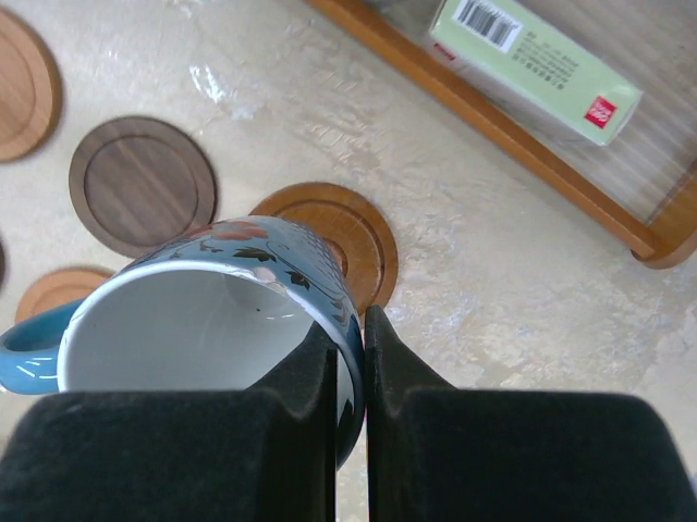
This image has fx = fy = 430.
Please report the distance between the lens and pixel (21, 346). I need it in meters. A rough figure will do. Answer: 0.14 meters.
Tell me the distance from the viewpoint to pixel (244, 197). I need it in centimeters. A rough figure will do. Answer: 28 centimeters.
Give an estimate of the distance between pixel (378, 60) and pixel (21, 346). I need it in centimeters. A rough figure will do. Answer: 23 centimeters.
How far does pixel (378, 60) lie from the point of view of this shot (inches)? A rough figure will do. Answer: 10 inches.
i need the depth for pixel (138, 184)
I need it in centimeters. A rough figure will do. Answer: 27 centimeters.
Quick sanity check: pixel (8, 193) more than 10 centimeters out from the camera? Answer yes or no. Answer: Yes.
